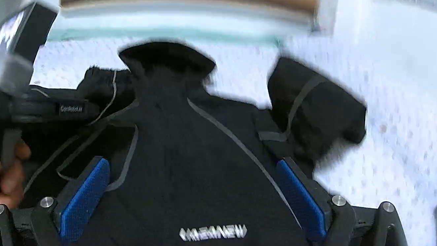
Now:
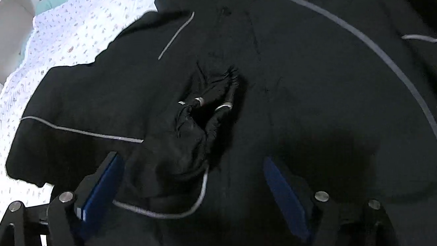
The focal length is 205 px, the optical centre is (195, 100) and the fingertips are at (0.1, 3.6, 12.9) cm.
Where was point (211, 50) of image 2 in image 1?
[140, 122]
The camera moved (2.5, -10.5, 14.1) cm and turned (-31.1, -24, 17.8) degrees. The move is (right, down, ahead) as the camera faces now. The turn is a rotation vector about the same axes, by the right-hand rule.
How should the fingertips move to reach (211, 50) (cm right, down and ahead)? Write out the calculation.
Same point in image 1: (140, 122)
Lens distortion: too large to triangulate
Estimated depth ≈ 22.2 cm
Right of the camera ≈ 1.8 cm
Down from the camera ≈ -5.6 cm
From the fingertips = (right, down, depth) - fingertips = (1.8, -5.6, 22.2) - (0.1, 3.6, 12.9) = (1.7, -9.2, 9.3) cm
If I closed now, would that point be between the fingertips? no
